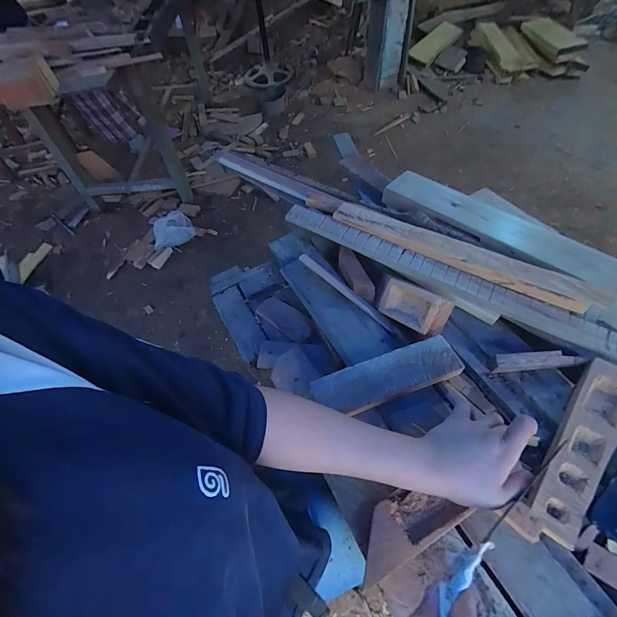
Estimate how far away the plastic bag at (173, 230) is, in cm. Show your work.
Opposite edges: (153, 234), (194, 227)
Actual size ~ 20.5 cm
Apparent size = sqrt((194 - 153)**2 + (234 - 227)**2) = 42 px
Focal length ~ 330 px
Distance from the camera = focal length * actual size / apparent size = 330 * 20.5 / 42 = 161.1 cm
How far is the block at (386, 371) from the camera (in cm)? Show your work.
Opposite edges: (315, 402), (453, 349)
Actual size ~ 22.2 cm
Apparent size = sqrt((453 - 315)**2 + (402 - 349)**2) = 148 px
Distance from the camera = focal length * actual size / apparent size = 330 * 22.2 / 148 = 49.5 cm
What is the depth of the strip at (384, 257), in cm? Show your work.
Opposite edges: (292, 207), (500, 315)
Actual size ~ 42.3 cm
Apparent size = sqrt((500 - 292)**2 + (315 - 207)**2) = 234 px
Distance from the camera = focal length * actual size / apparent size = 330 * 42.3 / 234 = 59.7 cm
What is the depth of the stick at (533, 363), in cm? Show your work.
Opposite edges: (494, 366), (587, 360)
Actual size ~ 14.1 cm
Apparent size = sqrt((587 - 494)**2 + (366 - 360)**2) = 93 px
Distance from the camera = focal length * actual size / apparent size = 330 * 14.1 / 93 = 50.0 cm
